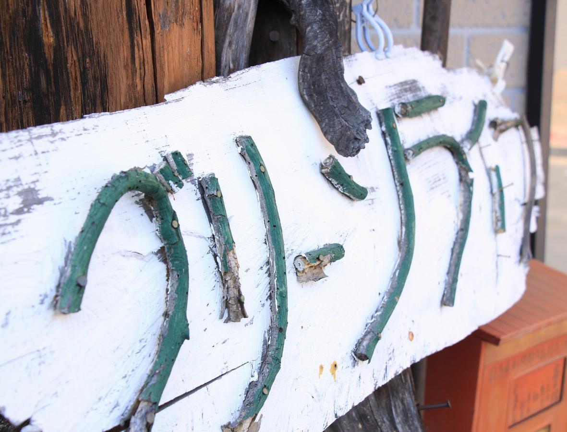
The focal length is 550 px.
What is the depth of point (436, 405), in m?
1.076
